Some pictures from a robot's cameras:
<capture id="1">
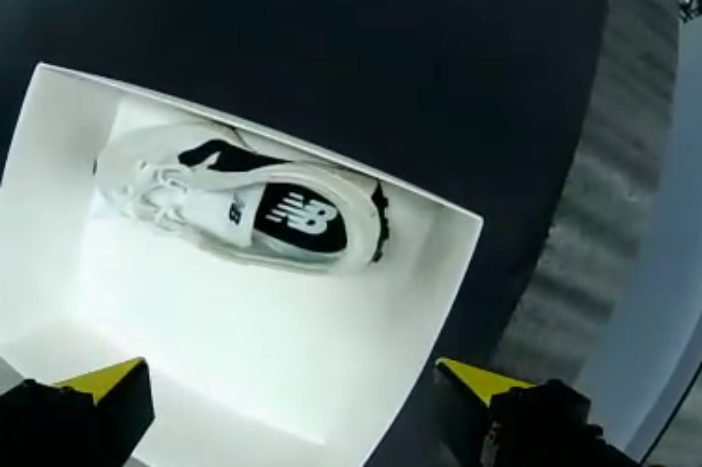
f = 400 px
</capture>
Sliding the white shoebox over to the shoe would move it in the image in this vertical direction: up.
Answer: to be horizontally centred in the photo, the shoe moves right.
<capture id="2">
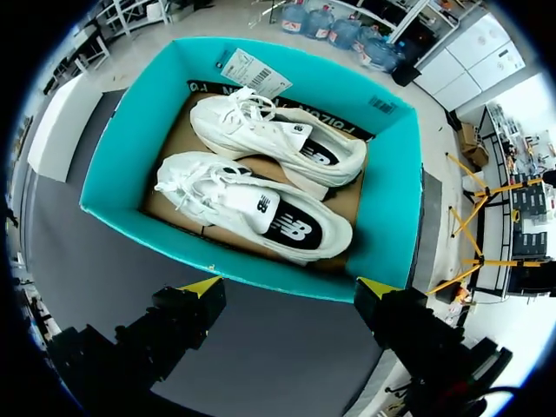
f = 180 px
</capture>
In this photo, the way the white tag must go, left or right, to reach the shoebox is left.
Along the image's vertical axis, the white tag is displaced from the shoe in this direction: up.
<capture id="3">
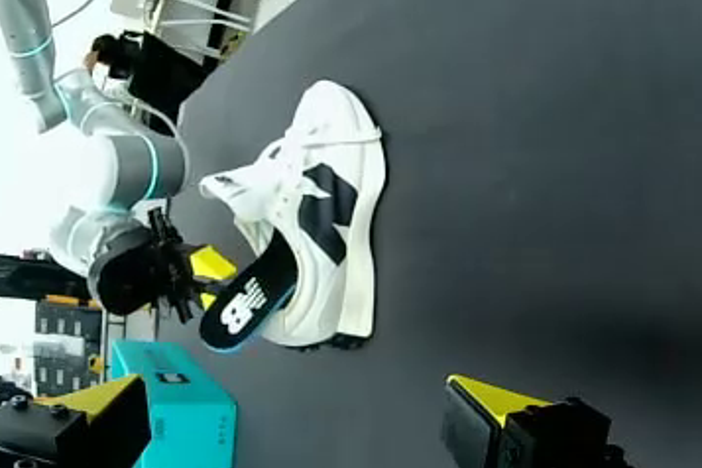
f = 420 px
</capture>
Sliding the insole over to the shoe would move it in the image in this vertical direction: up.
